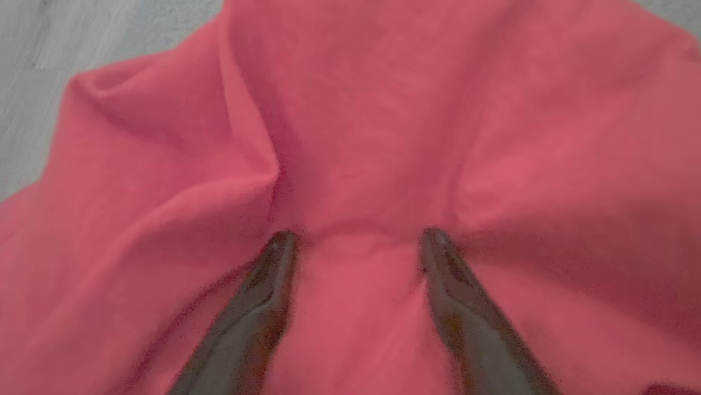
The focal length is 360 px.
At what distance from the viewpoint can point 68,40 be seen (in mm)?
693

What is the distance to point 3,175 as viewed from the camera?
60.1 cm

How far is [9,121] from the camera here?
638mm

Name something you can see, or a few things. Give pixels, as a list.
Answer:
- crumpled red garment (401,112)

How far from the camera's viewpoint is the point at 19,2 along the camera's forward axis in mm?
737

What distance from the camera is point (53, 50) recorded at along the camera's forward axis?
686 millimetres

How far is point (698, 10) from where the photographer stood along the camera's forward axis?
6.22 inches

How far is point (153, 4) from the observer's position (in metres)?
0.200

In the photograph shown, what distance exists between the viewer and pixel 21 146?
619 mm
